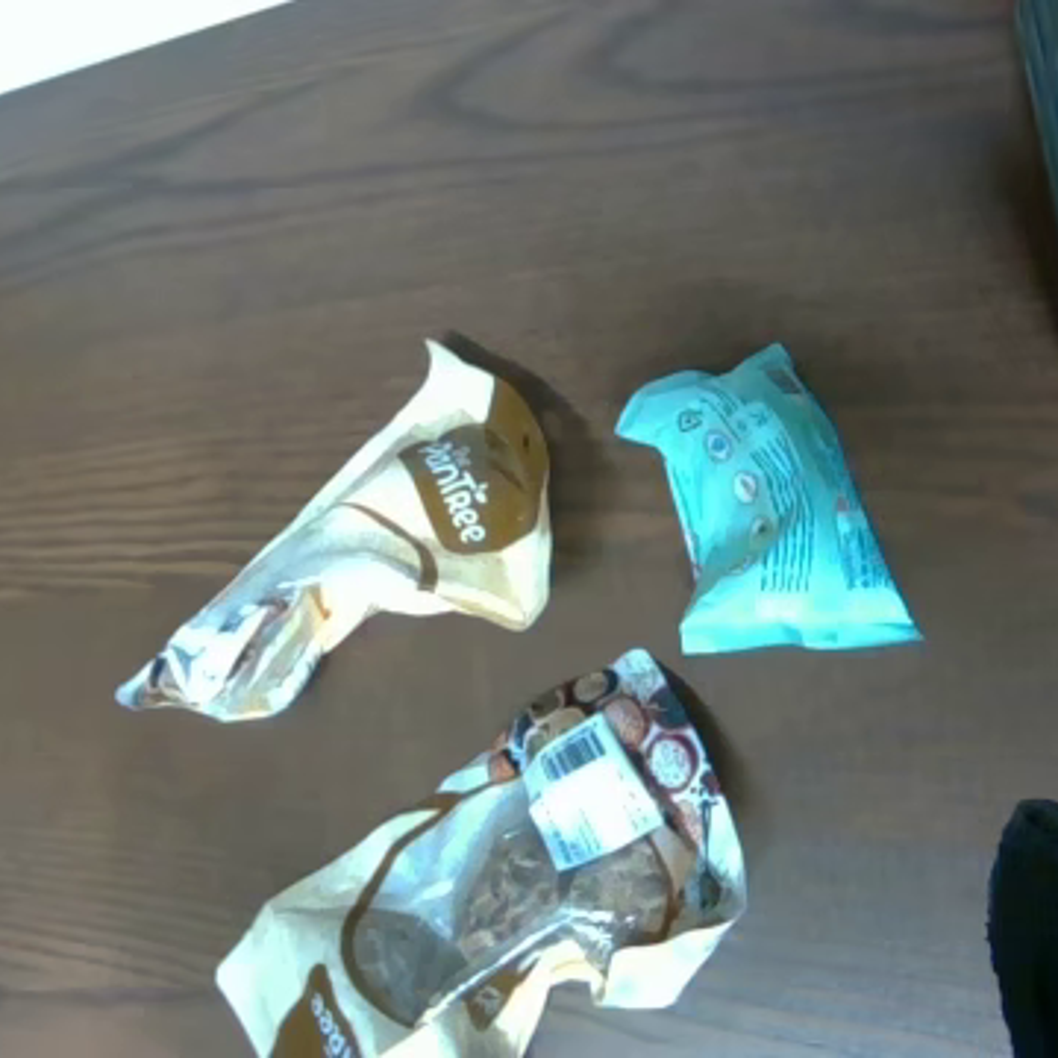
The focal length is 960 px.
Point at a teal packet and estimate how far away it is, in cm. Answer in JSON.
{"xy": [797, 586], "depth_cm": 32.7}
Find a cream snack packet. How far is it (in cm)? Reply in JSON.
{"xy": [418, 539], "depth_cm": 37.3}
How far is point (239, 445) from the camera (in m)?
0.480
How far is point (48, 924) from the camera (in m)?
0.445
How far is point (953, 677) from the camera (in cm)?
33.4
